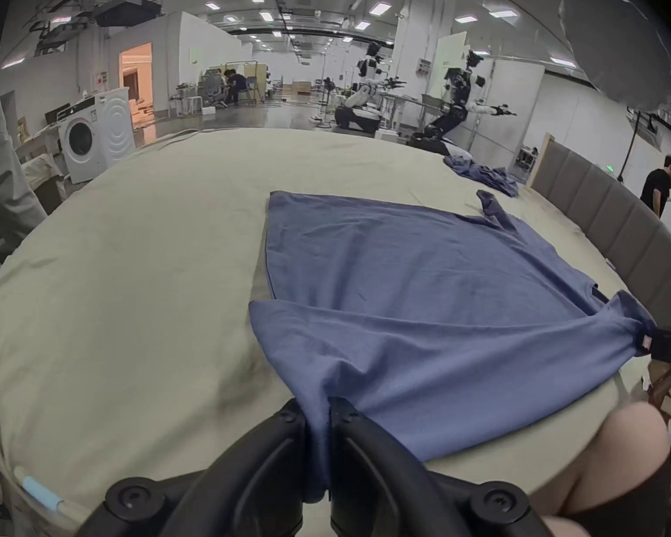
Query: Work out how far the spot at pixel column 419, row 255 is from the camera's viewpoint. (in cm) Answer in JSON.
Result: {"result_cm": 29.5}
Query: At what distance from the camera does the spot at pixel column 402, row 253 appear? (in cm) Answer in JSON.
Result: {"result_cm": 29.1}
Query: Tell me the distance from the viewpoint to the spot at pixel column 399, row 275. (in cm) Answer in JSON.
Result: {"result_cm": 25.7}
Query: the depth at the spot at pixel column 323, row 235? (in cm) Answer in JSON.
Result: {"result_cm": 31.2}
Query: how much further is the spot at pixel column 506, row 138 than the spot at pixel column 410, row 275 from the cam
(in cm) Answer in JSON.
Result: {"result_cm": 210.3}
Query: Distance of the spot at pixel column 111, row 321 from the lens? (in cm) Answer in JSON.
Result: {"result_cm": 17.1}
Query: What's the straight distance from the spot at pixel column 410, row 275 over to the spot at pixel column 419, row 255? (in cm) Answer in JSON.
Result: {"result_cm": 4.6}
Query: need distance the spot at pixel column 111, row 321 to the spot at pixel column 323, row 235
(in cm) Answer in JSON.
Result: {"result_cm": 26.3}
